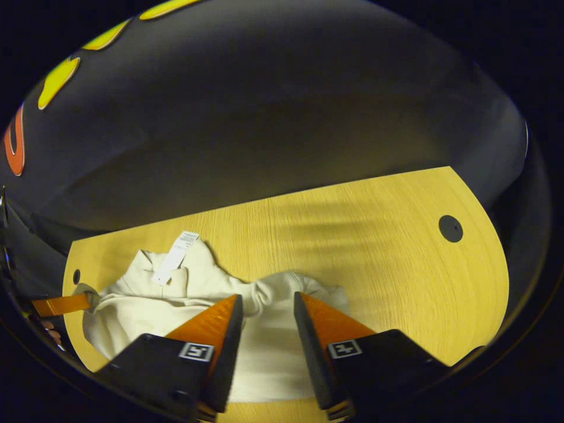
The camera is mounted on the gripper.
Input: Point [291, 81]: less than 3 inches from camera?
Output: No.
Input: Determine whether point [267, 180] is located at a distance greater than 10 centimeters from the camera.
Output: Yes.
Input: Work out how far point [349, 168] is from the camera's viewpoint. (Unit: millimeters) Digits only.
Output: 294
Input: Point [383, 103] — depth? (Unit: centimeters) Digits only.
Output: 18.6
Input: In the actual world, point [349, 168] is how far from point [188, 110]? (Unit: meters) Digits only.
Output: 0.256
